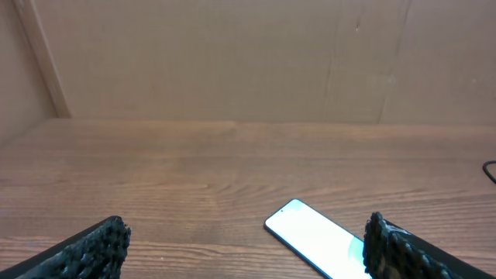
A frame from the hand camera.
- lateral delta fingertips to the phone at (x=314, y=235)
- 8.8 centimetres to the right
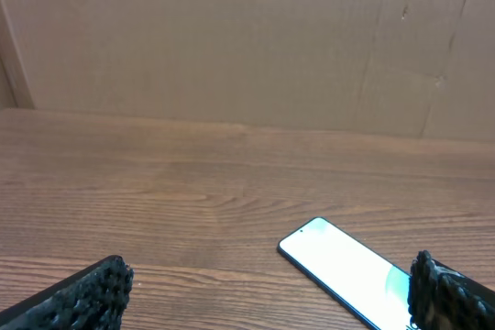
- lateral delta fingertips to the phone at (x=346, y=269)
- 7.5 centimetres to the right
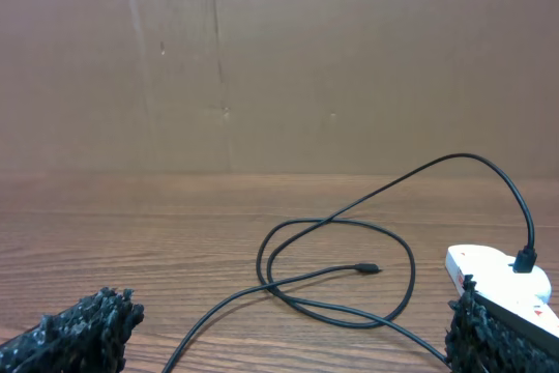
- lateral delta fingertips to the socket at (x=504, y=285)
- 17.9 centimetres to the right
